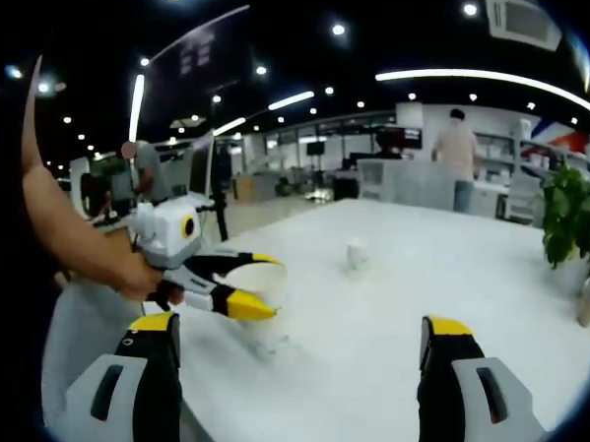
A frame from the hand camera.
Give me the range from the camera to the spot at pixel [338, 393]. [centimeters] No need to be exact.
18
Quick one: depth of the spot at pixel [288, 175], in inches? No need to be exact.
231
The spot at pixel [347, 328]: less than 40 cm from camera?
yes
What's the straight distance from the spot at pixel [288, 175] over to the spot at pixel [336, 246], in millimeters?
5426
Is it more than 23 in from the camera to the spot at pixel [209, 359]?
no
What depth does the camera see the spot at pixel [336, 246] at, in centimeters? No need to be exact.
62
